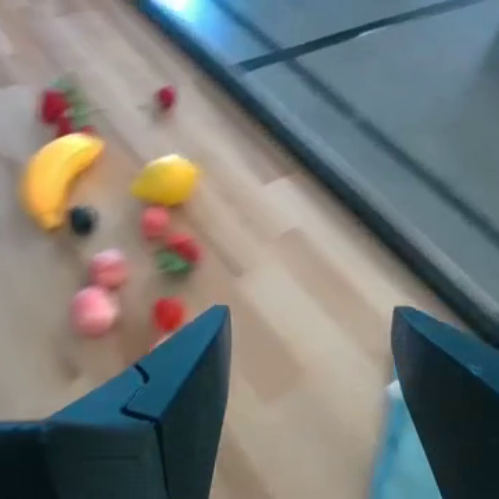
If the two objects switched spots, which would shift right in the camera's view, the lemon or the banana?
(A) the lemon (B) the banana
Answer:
(B)
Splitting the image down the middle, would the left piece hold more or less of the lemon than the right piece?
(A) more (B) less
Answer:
(A)
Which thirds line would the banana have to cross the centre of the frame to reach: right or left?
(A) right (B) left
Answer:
(A)
